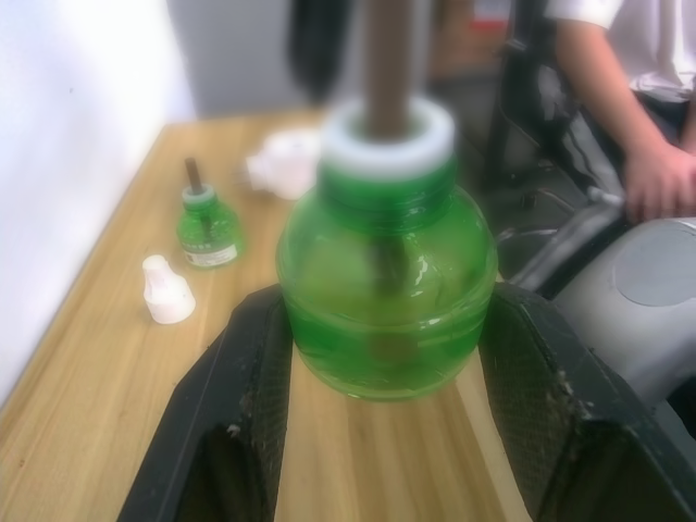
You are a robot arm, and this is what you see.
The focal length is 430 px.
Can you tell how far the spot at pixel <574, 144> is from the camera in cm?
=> About 84.0 cm
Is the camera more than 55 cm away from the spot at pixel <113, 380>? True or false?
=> False
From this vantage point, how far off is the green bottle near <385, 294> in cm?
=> About 7.2 cm
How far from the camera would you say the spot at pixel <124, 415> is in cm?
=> About 21.5 cm
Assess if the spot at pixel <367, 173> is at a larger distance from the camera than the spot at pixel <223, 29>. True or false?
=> False
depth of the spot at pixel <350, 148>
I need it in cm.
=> About 6.4 cm
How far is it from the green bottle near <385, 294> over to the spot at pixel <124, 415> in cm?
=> About 20.1 cm
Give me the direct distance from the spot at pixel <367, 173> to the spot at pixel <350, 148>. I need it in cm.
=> About 0.5 cm
